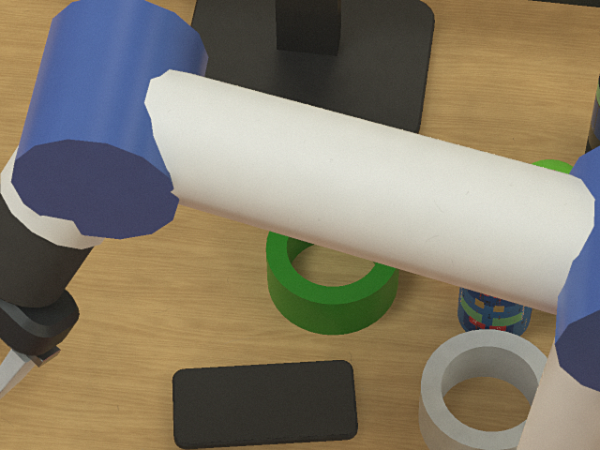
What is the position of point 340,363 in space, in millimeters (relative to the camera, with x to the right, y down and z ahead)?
(33, 112, 1555)

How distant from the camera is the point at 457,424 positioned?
147.7 centimetres

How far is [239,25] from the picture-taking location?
1753mm

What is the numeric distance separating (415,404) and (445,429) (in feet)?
0.233

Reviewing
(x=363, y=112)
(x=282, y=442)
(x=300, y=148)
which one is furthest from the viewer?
(x=363, y=112)

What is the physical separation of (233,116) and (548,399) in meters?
0.235

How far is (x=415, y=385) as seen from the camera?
1.552 metres

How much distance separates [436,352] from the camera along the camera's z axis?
1.514 m

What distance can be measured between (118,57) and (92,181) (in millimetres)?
69

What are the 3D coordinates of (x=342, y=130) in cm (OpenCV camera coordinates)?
(2.2, -4.9, 100.7)

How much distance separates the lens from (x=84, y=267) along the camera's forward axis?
161.9 cm

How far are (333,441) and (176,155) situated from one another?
54.6 centimetres

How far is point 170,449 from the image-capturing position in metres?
1.522

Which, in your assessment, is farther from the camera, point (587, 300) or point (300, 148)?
point (300, 148)

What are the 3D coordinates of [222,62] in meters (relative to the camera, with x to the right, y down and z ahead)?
(-0.069, -0.146, 1.729)

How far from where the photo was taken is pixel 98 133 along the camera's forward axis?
1.017 m

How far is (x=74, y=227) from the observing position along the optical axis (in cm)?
108.4

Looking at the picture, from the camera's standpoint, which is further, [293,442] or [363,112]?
[363,112]

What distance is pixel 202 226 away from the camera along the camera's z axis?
1641 millimetres

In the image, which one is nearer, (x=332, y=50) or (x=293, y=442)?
(x=293, y=442)

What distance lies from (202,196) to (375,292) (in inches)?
20.83

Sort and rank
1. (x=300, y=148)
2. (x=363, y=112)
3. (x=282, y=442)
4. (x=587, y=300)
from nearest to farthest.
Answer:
(x=587, y=300) → (x=300, y=148) → (x=282, y=442) → (x=363, y=112)

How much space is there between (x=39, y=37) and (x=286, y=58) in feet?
0.751
